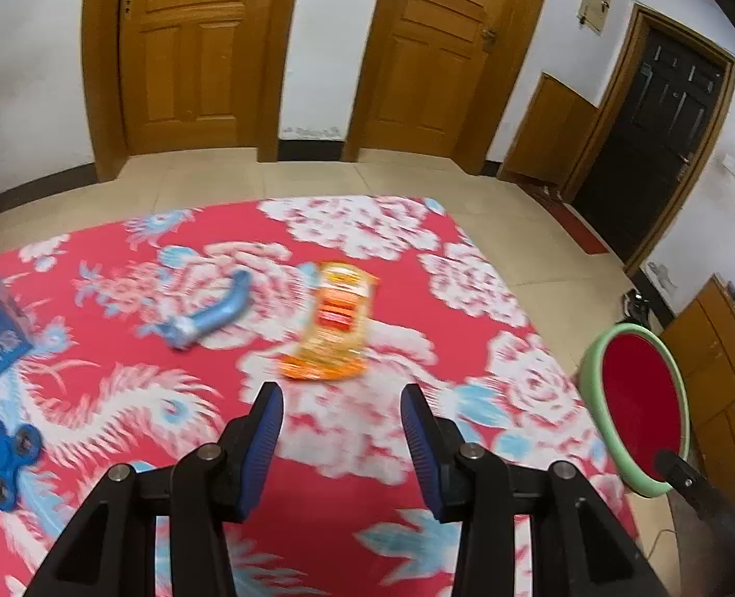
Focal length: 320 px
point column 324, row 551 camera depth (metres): 0.128
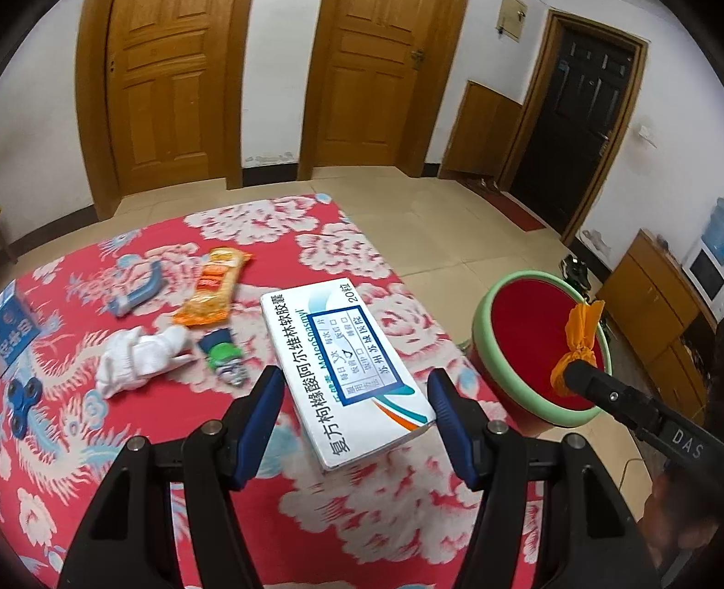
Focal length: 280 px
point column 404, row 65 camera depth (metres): 1.509
